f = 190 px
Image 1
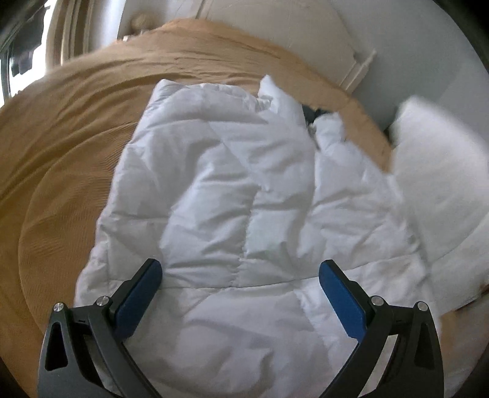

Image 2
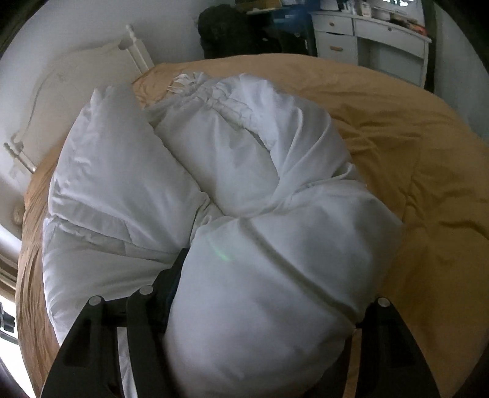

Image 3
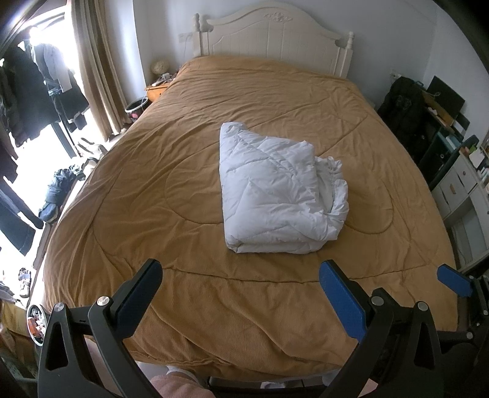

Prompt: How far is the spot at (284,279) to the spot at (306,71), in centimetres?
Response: 164.0 centimeters

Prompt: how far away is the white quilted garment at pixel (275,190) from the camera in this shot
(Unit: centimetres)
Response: 40.3 centimeters

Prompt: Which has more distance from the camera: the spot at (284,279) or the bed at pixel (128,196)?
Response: The bed at pixel (128,196)

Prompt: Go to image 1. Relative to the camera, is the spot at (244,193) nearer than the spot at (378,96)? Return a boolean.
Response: True

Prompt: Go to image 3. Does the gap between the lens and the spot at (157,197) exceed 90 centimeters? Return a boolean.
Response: False

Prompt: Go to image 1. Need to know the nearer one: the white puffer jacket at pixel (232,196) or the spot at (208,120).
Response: The white puffer jacket at pixel (232,196)

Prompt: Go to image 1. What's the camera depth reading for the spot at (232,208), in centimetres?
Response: 14.5 centimeters

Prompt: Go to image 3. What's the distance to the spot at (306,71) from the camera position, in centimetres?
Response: 125.3 centimeters

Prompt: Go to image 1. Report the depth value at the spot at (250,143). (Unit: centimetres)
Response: 17.9 centimeters

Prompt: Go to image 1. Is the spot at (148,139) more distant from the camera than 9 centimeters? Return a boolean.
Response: True

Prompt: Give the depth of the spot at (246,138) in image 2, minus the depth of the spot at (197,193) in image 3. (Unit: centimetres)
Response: -36.0 centimeters

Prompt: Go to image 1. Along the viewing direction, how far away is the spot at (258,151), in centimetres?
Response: 17.7 centimeters

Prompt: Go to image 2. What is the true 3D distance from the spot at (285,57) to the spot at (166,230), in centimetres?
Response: 73.2 centimeters

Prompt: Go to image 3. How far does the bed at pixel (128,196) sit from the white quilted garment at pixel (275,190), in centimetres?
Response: 43.1 centimeters

